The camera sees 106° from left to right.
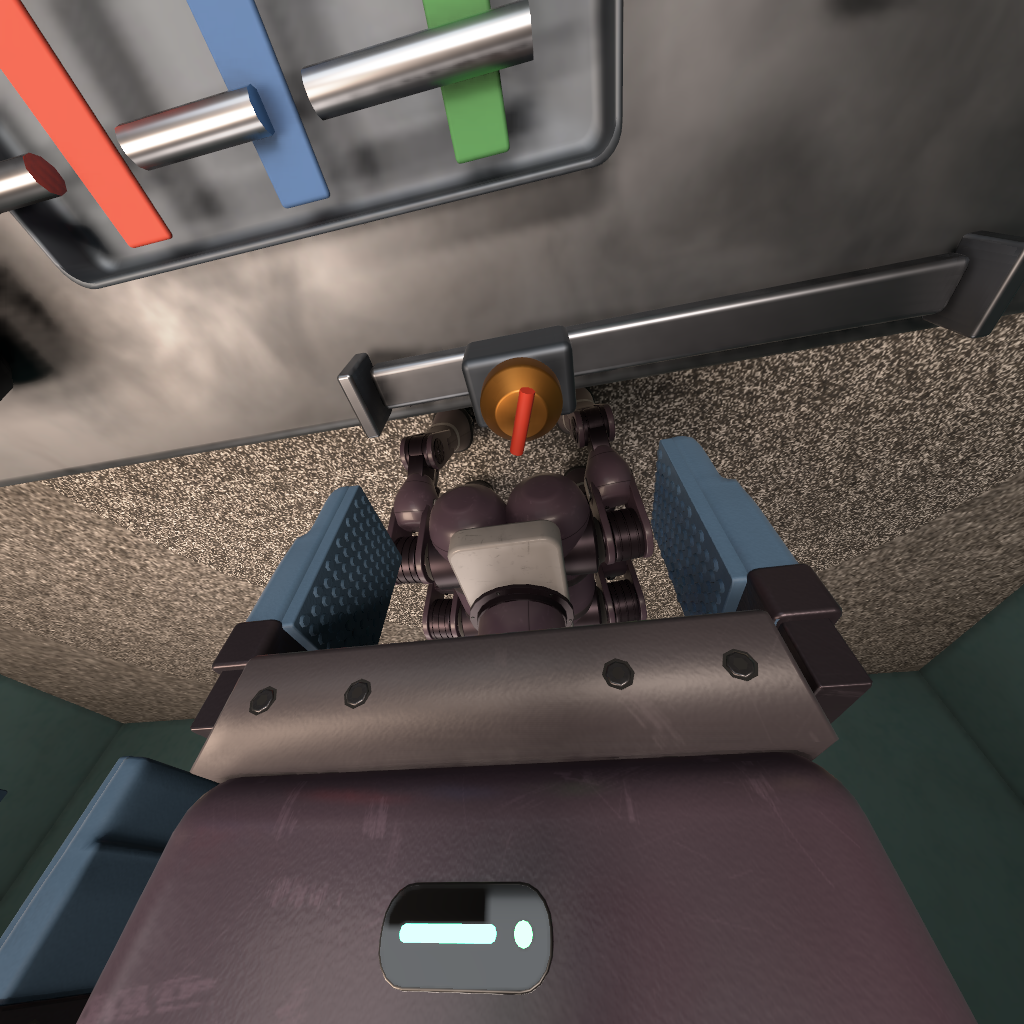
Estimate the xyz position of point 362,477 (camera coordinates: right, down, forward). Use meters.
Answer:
(-0.495, -0.114, 1.257)

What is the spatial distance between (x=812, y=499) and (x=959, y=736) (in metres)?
1.854

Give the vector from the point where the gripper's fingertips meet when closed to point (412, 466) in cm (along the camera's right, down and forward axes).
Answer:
(-21.1, -9.5, 67.4)

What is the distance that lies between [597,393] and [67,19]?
1.011 meters

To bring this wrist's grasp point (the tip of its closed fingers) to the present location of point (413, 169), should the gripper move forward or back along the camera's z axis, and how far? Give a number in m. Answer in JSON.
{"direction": "forward", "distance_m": 0.024}

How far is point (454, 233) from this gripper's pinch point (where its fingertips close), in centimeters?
13.4

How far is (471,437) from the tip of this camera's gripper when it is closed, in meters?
0.941

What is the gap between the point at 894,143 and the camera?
0.152m

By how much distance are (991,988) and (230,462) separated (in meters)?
3.324

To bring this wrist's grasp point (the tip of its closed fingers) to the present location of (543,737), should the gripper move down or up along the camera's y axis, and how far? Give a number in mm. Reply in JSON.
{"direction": "down", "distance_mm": 34}

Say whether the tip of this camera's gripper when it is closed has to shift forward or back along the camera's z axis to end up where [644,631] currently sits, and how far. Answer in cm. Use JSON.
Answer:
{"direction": "back", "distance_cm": 6.9}

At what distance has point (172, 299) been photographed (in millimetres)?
192

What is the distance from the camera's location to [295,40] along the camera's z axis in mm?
133

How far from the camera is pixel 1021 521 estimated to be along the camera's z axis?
4.500 feet

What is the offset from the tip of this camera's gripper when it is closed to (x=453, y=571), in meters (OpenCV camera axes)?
(-0.107, 0.111, 0.562)

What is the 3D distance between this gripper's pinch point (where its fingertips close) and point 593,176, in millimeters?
145

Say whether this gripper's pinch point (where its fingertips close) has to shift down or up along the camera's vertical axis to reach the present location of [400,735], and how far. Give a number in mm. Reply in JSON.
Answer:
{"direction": "down", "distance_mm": 36}

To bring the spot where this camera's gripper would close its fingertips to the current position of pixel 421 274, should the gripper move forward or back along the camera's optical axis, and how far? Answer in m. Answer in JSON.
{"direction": "forward", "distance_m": 0.052}

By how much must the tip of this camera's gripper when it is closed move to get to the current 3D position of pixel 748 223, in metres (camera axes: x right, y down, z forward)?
(0.105, -0.127, 0.038)

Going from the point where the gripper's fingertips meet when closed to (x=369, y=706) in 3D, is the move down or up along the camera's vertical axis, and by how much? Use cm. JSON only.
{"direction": "down", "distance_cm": 3.4}
